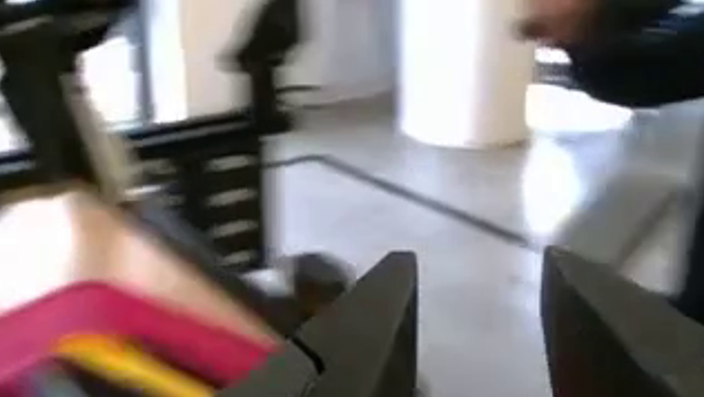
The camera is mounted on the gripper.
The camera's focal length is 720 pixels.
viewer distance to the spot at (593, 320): 8.0 centimetres
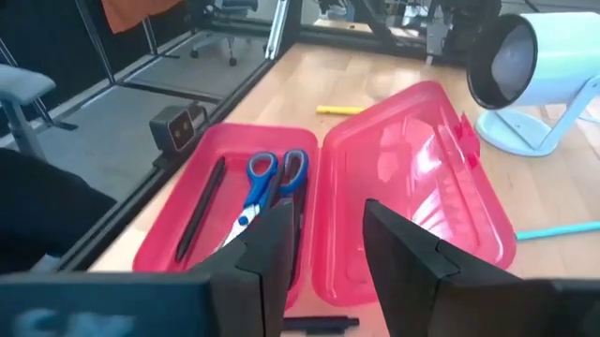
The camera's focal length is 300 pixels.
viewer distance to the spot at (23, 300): 3.4 centimetres
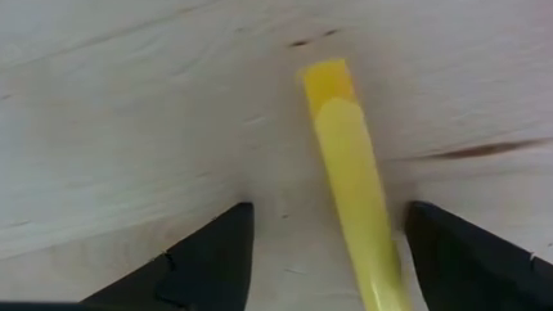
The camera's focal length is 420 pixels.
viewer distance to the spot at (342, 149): 10.0 centimetres
